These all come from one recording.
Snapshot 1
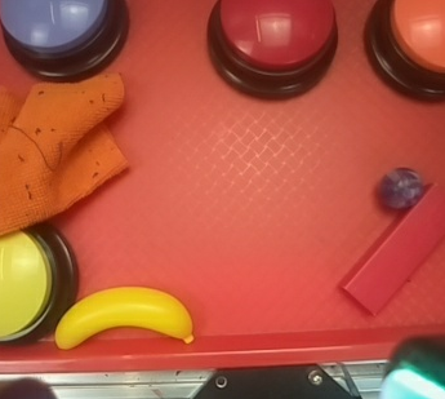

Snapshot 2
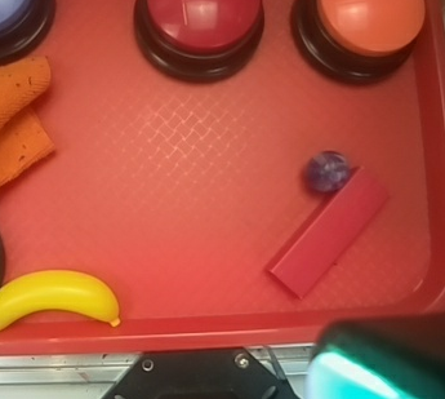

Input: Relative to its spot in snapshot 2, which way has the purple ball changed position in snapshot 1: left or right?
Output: Right.
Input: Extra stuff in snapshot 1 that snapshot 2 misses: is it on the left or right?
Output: Left.
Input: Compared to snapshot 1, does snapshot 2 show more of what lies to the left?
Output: No.
